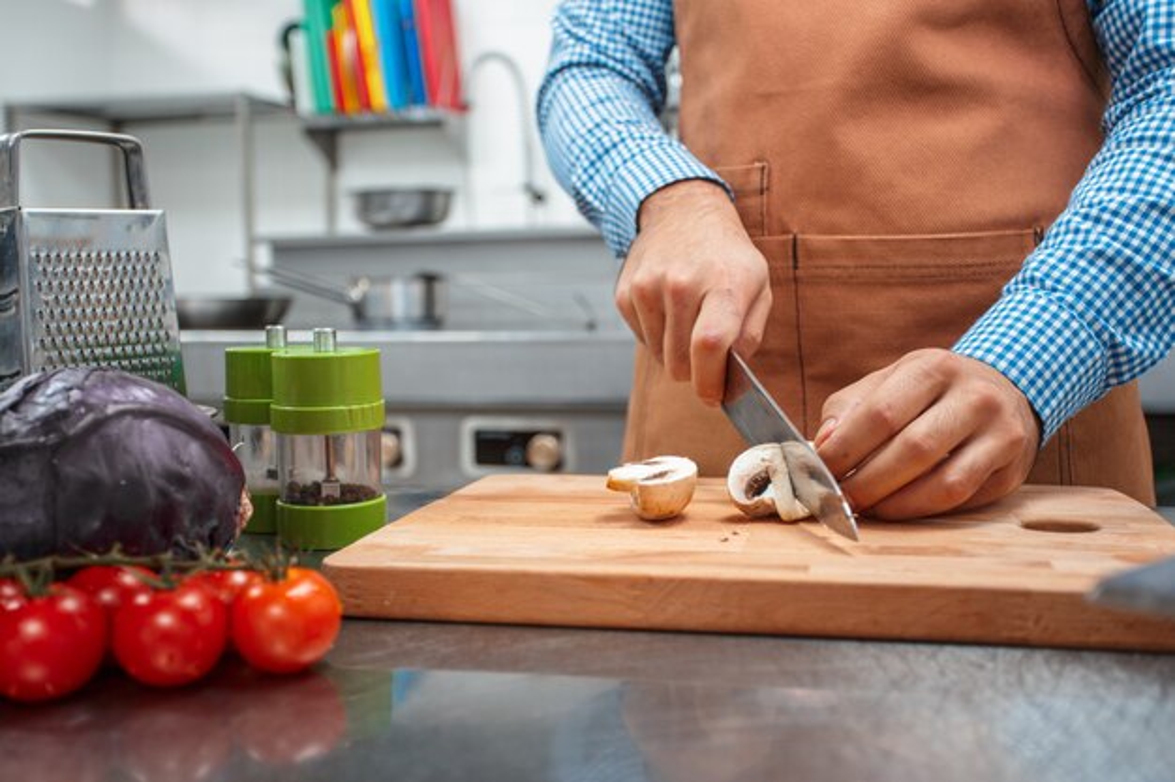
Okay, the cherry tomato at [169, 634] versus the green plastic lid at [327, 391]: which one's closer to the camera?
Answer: the cherry tomato
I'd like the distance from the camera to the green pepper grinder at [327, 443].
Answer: 1.22 metres
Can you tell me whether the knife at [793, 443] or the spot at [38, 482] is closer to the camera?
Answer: the spot at [38, 482]
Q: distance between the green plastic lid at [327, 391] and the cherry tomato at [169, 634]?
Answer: 0.27 metres
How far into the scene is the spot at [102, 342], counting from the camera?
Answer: 1.21 metres
